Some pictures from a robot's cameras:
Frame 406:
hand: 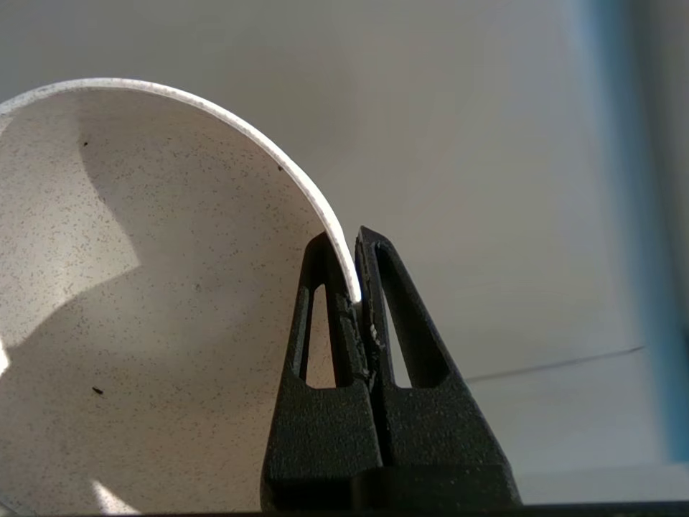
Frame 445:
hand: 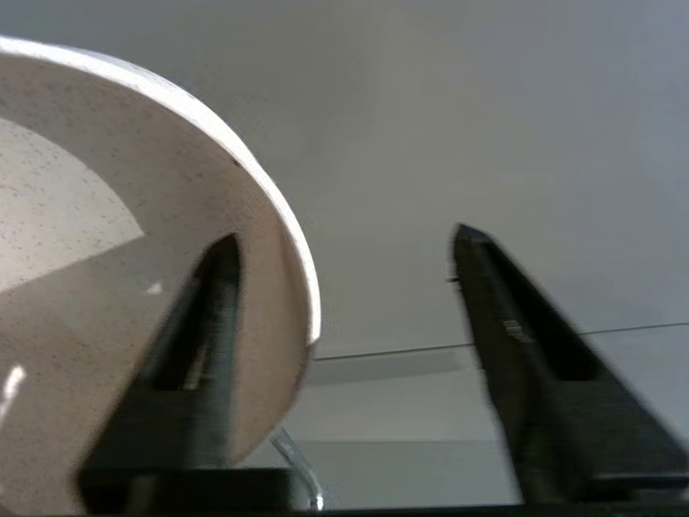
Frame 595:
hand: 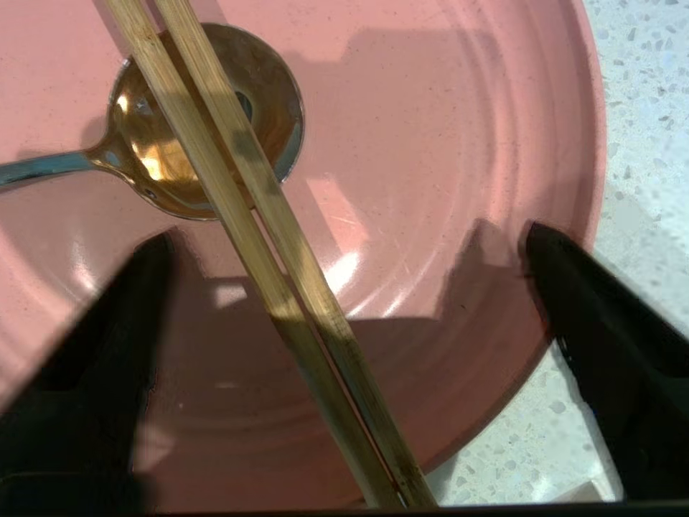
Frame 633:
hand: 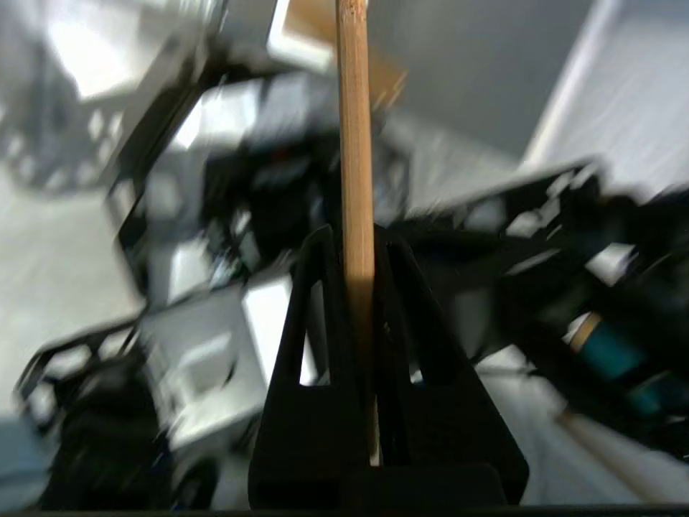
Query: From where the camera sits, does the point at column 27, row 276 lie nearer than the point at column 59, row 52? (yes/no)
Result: no
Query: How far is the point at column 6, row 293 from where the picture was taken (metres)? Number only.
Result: 0.98
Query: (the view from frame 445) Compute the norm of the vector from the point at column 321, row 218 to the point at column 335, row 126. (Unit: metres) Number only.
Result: 0.06
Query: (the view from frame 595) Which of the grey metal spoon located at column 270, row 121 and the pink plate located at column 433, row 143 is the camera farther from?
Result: pink plate
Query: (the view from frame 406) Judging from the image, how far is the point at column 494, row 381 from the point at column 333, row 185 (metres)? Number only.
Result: 0.18
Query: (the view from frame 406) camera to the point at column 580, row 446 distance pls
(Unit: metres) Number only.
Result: 0.35
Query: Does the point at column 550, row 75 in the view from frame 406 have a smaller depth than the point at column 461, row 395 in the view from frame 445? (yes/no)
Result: yes
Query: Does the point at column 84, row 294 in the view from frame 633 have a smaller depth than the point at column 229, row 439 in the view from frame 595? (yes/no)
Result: no
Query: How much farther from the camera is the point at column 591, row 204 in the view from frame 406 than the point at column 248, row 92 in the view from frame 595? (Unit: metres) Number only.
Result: 0.11
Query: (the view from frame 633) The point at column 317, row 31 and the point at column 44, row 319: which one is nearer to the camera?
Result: point at column 317, row 31
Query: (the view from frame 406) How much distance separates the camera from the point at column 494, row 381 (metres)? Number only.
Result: 0.32
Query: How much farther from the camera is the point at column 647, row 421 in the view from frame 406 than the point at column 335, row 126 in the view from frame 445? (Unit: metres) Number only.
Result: 0.10
